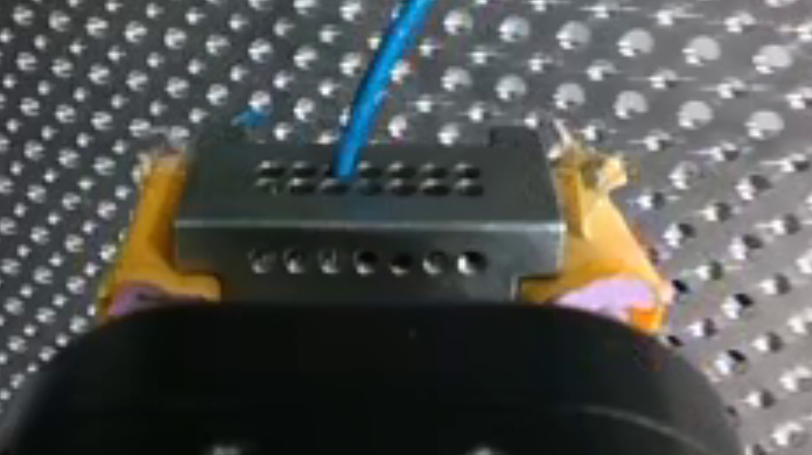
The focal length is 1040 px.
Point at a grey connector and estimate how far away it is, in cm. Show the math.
Pixel: (362, 215)
Opposite edges: (176, 213), (558, 213)
Size in the image = 558 - 176 = 382 px
True size: about 4.2 cm
Distance = focal length * true size / size in the image = 1040 * 4.2 / 382 = 11.4 cm
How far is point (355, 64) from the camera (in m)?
0.383
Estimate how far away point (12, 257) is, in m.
0.494
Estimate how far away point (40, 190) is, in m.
0.476
